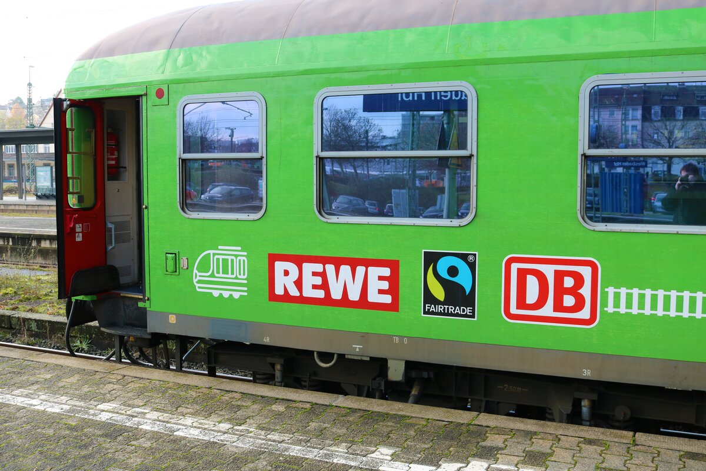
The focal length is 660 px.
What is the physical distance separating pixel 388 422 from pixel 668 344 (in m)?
1.95

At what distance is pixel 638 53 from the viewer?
4199mm

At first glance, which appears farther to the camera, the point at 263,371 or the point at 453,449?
the point at 263,371

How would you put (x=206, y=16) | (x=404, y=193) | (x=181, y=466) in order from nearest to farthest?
(x=181, y=466) < (x=404, y=193) < (x=206, y=16)

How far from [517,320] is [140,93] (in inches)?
145

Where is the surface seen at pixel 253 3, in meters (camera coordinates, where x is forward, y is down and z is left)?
(5.62, -1.98, 0.85)

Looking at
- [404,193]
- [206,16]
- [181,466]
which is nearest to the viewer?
[181,466]

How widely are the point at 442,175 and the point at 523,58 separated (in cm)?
95

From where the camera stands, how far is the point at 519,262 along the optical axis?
14.9 feet

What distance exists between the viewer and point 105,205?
6734 mm

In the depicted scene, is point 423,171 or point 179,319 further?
point 179,319

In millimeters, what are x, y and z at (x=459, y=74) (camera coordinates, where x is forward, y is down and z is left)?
(4629, -1129, -745)

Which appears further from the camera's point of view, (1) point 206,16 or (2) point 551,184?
(1) point 206,16

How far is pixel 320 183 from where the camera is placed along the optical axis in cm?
509

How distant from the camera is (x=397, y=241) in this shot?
16.0ft

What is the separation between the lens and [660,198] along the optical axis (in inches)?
165

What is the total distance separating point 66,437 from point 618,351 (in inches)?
149

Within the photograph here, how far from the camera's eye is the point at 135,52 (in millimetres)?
5871

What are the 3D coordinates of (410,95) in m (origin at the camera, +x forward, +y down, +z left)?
(4.77, -1.01, -0.42)

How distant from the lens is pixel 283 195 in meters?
5.21

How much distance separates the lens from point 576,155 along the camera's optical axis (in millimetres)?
4359

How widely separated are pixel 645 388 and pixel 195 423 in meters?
3.24

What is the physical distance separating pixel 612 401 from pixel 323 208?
2.56 meters
